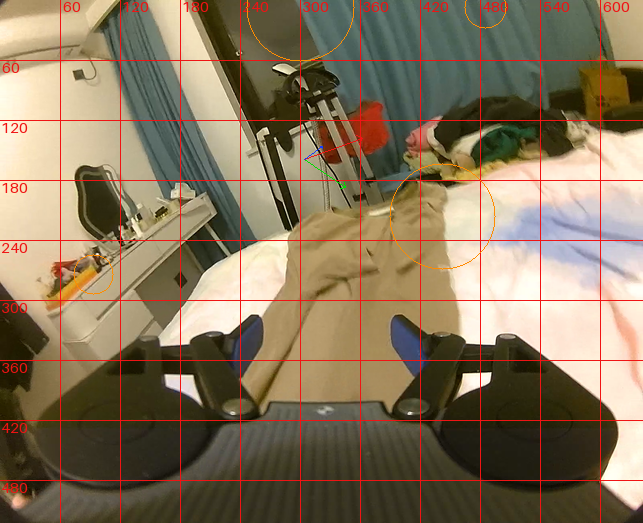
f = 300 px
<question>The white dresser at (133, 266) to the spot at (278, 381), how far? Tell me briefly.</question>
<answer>Looks like 1.24 metres.</answer>
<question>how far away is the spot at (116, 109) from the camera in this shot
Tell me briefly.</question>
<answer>Maybe 1.55 metres.</answer>
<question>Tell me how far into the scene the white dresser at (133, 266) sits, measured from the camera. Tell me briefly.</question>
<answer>It's roughly 1.22 metres from the lens.</answer>
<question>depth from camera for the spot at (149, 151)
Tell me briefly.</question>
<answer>About 1.78 metres from the camera.</answer>
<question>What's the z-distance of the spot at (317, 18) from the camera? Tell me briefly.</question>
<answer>1.22 metres from the camera.</answer>
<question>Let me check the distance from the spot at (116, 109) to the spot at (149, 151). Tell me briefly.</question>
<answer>Somewhere around 0.43 metres.</answer>
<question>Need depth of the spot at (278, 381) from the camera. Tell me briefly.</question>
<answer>Approximately 0.35 metres.</answer>
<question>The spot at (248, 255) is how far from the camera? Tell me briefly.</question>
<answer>It's about 0.72 metres away.</answer>
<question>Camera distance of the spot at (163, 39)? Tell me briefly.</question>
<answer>Close to 1.46 metres.</answer>
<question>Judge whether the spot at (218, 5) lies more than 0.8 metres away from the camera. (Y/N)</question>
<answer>Y</answer>
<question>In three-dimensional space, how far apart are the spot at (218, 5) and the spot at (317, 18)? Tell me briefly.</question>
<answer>About 0.87 metres, straight-line.</answer>
